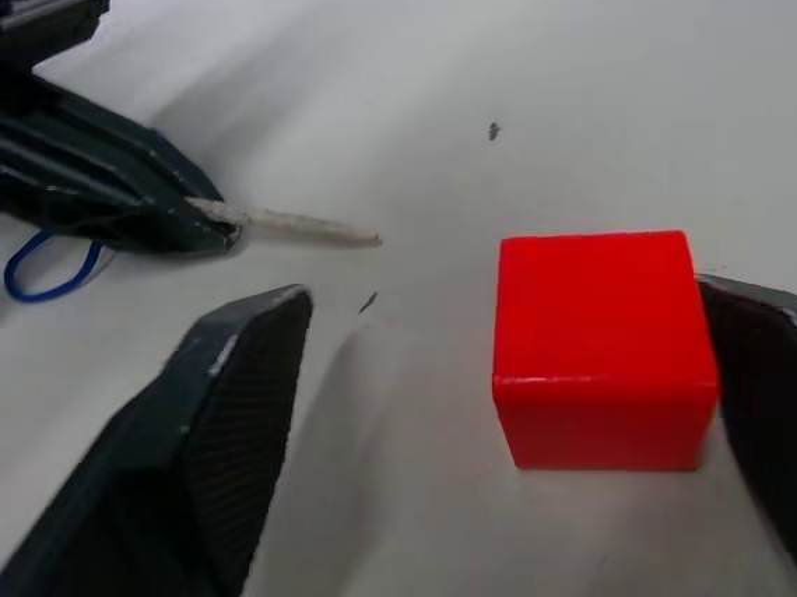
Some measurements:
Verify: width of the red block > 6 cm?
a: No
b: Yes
a
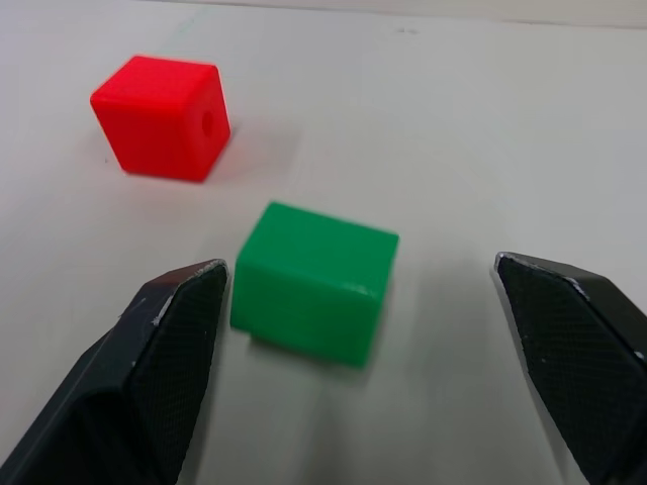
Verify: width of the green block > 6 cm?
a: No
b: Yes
a
